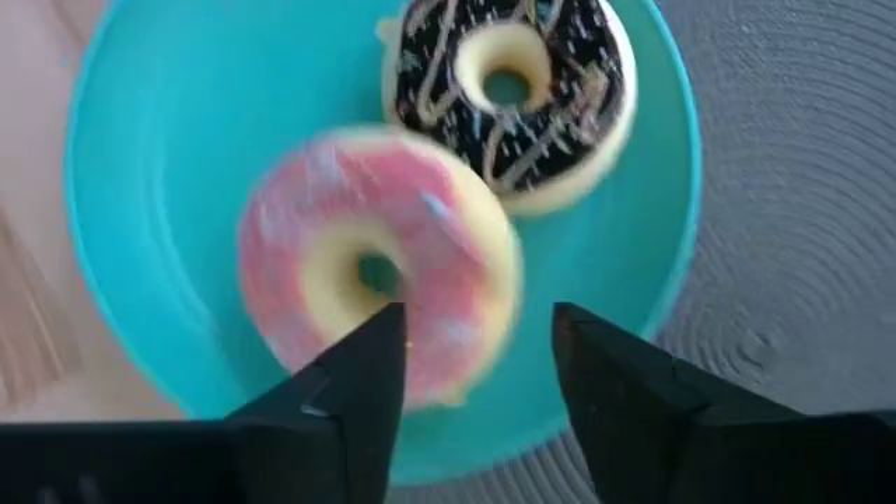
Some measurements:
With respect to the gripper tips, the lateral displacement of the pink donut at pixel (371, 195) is 1.2 inches left.
